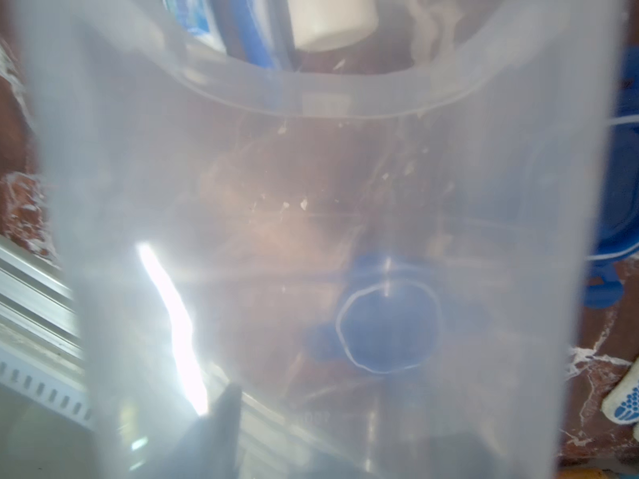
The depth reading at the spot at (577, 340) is 18.5 cm.
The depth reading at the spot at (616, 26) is 12.9 cm.
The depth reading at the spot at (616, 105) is 13.5 cm.
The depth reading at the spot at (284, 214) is 17.4 cm.
